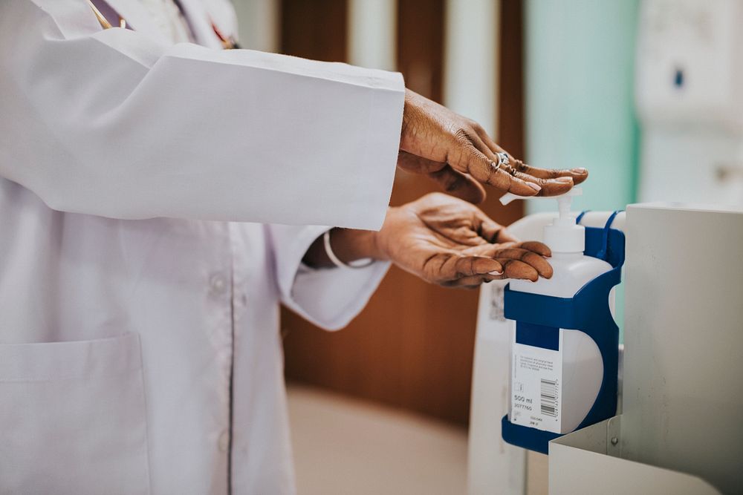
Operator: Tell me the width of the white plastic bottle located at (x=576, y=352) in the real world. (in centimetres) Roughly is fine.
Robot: roughly 8 centimetres
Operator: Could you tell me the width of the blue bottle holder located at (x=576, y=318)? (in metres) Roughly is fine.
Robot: roughly 0.11 metres
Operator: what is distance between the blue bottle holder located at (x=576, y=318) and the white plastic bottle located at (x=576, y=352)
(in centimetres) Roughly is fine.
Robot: roughly 4 centimetres
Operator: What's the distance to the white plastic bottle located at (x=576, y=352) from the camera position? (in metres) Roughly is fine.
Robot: roughly 0.88 metres
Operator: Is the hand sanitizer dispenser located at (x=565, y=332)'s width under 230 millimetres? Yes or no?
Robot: yes
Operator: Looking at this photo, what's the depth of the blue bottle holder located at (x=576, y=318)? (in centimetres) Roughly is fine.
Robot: roughly 87 centimetres
